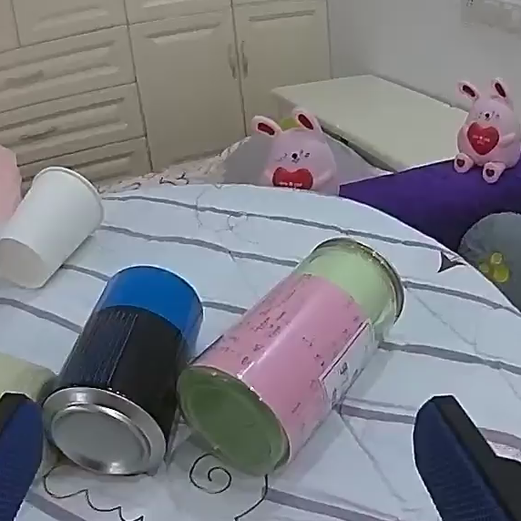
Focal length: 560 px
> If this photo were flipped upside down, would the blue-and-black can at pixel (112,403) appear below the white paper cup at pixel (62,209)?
no
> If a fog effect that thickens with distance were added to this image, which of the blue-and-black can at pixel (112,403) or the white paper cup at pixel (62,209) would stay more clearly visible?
the blue-and-black can
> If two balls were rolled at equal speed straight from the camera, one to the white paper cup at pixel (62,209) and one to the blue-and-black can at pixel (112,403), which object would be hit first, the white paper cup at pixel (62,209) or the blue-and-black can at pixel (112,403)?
the blue-and-black can
